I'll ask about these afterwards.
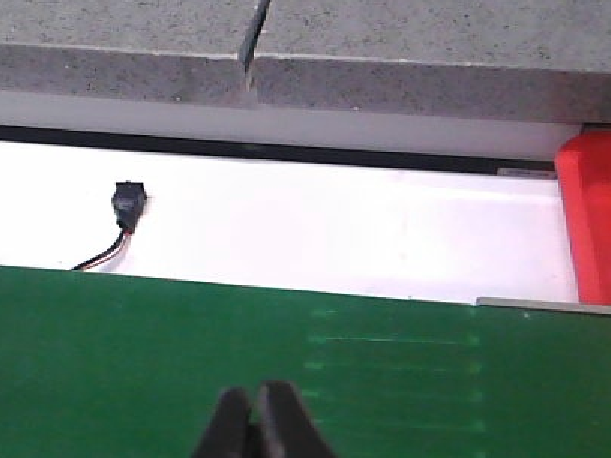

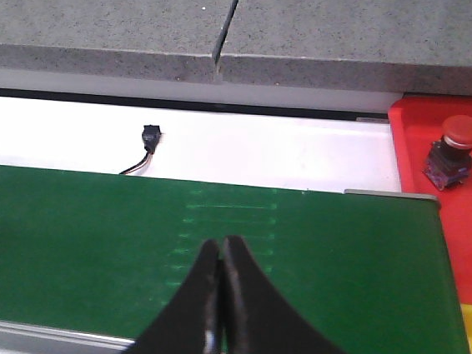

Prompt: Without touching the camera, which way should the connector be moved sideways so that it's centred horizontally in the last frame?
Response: right

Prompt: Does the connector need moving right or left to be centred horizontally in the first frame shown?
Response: right

